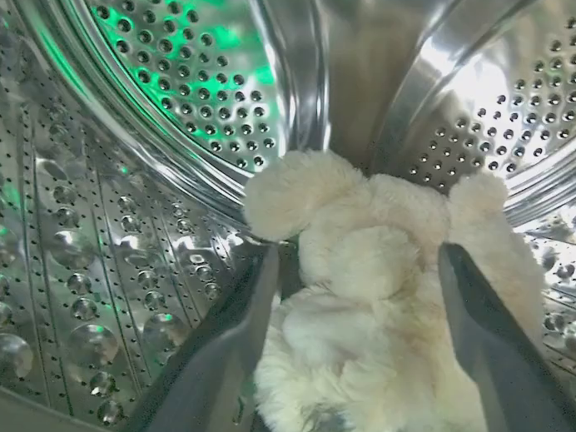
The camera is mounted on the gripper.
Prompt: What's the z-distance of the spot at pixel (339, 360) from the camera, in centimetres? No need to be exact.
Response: Around 18 centimetres.

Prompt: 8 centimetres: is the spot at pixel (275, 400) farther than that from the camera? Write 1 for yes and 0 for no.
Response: 1

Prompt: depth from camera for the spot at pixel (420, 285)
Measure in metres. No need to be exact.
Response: Around 0.21 metres.

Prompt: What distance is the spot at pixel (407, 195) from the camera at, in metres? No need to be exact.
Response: Around 0.26 metres.

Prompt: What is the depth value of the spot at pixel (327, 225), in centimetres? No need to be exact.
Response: Around 25 centimetres.

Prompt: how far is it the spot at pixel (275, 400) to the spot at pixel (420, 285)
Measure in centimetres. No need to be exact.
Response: Around 9 centimetres.

